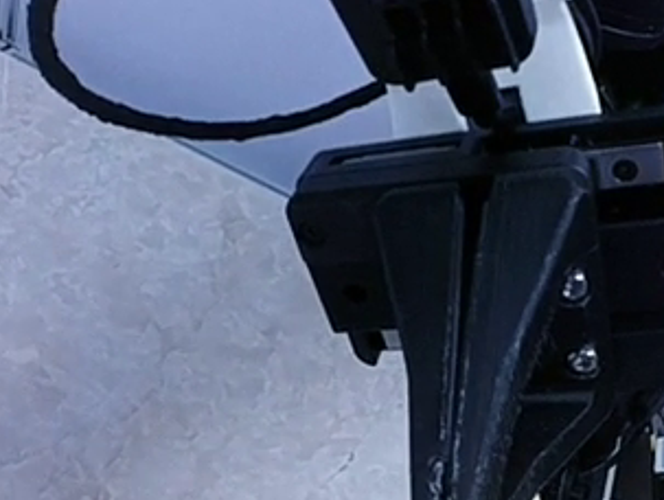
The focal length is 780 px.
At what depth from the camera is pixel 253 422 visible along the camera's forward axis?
54.0 centimetres

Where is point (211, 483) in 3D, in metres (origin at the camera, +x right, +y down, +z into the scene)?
(-0.080, 0.154, 0.493)

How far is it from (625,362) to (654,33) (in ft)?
0.351

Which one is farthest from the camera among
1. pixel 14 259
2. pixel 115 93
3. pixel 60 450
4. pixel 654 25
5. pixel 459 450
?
pixel 115 93

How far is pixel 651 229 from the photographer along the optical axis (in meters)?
0.163

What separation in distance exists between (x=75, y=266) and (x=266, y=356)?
171 mm

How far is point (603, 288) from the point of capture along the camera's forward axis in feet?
0.526

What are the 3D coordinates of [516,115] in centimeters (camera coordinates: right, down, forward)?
(4.4, -3.2, 17.8)

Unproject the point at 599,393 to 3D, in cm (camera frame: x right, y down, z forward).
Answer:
(6.0, 3.4, 16.8)

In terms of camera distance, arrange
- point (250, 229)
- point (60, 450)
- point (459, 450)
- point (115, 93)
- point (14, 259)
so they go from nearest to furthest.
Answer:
1. point (459, 450)
2. point (60, 450)
3. point (14, 259)
4. point (250, 229)
5. point (115, 93)

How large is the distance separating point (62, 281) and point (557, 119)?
49.8 cm

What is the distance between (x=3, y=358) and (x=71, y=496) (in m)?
0.121

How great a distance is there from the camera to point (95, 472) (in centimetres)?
47.3

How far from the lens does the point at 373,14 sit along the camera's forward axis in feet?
0.463

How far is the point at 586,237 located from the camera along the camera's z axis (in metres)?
0.151

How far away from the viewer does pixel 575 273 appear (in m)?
0.149

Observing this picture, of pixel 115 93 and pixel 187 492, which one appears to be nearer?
pixel 187 492

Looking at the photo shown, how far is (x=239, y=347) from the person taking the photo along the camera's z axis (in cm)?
59.2

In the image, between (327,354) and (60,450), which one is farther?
(327,354)

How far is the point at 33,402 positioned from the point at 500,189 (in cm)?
43.5

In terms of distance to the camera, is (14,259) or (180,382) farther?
(14,259)

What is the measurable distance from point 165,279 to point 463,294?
50.7 cm

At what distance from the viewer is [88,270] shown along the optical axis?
1.996 feet
